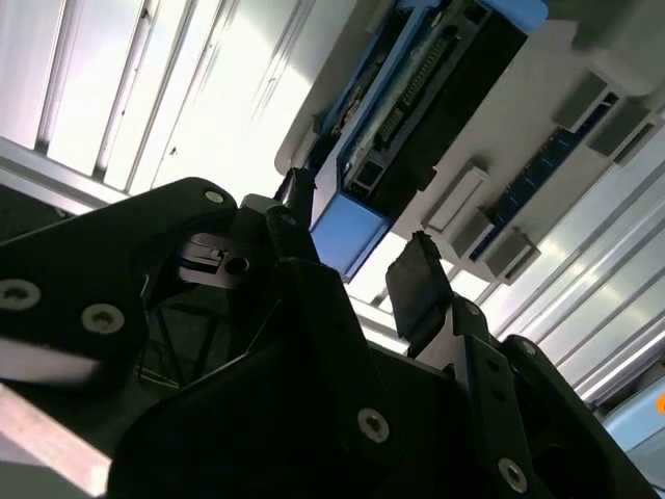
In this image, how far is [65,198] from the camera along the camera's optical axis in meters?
0.300

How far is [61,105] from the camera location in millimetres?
269

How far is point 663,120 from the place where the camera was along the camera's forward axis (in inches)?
10.01

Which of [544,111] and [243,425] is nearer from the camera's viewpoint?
[243,425]

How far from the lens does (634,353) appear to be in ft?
1.300

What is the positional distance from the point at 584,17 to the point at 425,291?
0.357 ft

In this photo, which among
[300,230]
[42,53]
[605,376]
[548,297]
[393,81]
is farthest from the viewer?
[605,376]

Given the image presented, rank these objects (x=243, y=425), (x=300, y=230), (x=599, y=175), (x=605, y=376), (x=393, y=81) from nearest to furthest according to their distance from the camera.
(x=243, y=425) < (x=300, y=230) < (x=393, y=81) < (x=599, y=175) < (x=605, y=376)

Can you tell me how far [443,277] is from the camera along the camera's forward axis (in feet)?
0.428

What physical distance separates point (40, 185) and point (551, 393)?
1.101 ft

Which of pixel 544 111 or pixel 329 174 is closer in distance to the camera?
pixel 329 174

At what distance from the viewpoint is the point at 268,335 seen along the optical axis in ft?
0.297

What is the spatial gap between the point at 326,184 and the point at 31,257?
103mm

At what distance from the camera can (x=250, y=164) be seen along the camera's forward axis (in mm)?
294

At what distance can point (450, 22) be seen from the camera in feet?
0.378

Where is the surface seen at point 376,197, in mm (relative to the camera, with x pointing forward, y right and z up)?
(140, 16, 17)

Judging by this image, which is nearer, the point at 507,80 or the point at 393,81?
the point at 393,81

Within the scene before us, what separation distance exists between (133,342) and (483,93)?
0.115m

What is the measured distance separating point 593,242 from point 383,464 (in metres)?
0.346

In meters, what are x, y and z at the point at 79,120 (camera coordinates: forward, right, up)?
(0.275, -0.169, 0.086)

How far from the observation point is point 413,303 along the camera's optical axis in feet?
0.435

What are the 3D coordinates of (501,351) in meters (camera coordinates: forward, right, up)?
(0.114, 0.047, -0.029)

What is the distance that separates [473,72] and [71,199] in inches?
11.61
